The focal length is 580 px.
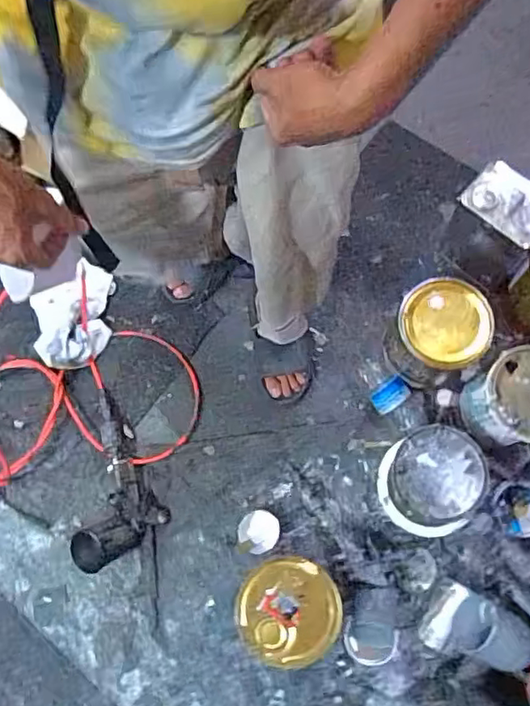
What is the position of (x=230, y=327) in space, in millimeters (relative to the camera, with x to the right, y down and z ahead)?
(-71, -48, 1216)

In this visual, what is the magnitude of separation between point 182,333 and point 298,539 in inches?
19.02

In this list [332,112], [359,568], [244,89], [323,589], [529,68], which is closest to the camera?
[332,112]

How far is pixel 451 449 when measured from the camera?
0.94 meters

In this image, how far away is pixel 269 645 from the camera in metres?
0.87

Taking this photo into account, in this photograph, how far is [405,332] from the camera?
0.99m

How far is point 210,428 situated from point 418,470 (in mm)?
437

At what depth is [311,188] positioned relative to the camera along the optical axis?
636mm

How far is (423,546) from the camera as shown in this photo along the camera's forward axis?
3.501 ft

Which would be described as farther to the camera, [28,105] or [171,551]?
[171,551]

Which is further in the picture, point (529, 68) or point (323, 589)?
point (529, 68)

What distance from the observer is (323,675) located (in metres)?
1.03

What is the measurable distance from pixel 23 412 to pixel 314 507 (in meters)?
0.63

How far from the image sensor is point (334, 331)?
119.8cm

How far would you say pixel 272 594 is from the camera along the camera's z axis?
2.947 feet

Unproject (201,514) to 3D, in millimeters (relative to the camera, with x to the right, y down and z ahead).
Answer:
(-123, 323, 1118)

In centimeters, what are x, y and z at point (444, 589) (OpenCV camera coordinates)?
(31.7, 42.1, 99.2)

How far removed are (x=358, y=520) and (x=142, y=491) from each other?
427mm

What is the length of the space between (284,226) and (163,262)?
0.981ft

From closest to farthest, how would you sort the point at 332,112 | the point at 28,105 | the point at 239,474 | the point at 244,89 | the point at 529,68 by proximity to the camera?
the point at 332,112, the point at 244,89, the point at 28,105, the point at 239,474, the point at 529,68

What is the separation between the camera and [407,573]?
3.520ft

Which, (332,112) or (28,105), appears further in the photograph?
(28,105)

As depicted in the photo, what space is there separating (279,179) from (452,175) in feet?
2.63
